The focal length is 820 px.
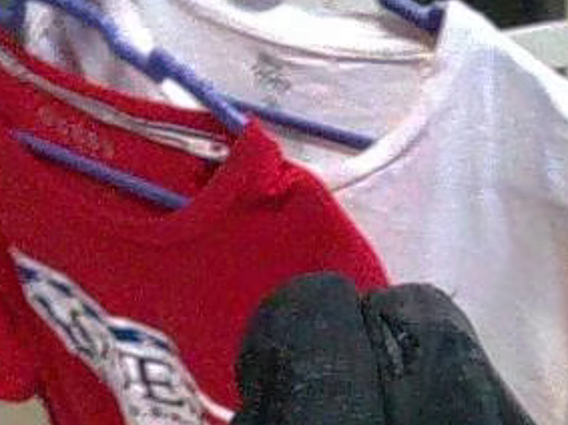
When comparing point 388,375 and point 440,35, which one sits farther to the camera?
point 440,35

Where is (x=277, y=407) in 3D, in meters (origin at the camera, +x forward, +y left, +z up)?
(0.069, 0.001, -0.017)

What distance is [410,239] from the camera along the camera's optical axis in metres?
0.31

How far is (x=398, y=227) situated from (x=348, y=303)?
0.734ft

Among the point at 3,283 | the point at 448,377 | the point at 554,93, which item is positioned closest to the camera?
the point at 448,377

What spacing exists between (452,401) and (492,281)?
25.5cm

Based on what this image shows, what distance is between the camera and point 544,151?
287mm

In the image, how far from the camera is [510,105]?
0.29 meters

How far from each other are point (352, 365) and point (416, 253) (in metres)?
0.24

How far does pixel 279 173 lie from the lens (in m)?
0.28

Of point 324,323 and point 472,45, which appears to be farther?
point 472,45

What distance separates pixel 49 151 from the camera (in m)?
0.36

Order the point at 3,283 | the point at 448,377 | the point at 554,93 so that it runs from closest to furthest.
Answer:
1. the point at 448,377
2. the point at 554,93
3. the point at 3,283

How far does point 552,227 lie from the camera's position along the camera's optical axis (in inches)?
11.72

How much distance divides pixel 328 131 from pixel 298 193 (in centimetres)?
4.5

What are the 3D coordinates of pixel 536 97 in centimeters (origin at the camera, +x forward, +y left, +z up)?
(28.1, -8.7, 3.9)

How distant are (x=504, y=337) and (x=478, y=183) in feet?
0.22

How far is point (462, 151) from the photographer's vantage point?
0.30 m

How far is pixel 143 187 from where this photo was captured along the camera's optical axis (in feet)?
1.08

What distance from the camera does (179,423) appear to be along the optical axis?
42.7 centimetres

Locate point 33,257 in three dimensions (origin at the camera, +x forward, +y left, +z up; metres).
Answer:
(0.422, 0.129, -0.024)

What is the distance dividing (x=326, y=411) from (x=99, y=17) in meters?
0.31
